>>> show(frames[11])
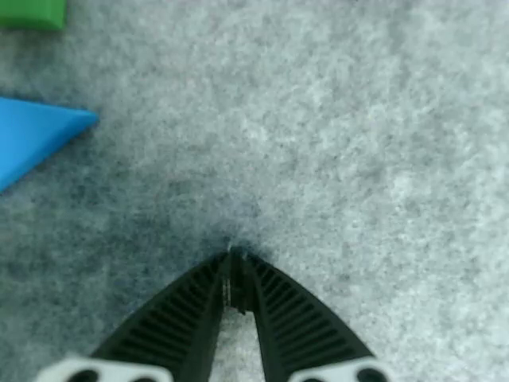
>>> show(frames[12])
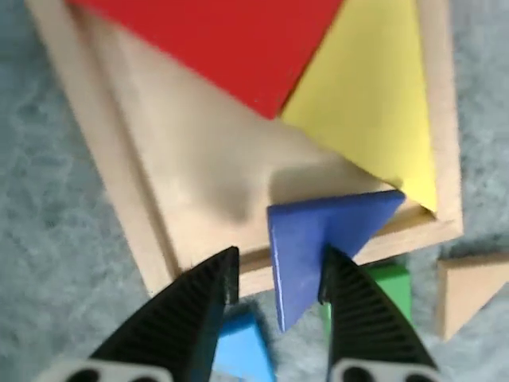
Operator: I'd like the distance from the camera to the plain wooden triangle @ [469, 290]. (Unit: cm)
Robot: 14.2
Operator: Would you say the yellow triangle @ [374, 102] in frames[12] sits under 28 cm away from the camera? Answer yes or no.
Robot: yes
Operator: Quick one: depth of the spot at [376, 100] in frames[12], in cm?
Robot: 11.5
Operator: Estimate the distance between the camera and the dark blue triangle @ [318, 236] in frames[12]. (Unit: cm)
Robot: 12.3
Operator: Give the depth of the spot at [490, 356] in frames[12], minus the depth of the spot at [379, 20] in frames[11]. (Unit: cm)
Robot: 5.4
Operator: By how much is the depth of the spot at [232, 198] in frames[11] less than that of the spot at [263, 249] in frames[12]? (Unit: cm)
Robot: 2.0
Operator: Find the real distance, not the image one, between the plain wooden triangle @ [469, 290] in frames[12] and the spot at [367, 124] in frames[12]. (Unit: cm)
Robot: 8.1
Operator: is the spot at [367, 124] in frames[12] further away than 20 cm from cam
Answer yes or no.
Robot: no
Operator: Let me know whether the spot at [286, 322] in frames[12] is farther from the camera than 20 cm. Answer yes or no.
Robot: no
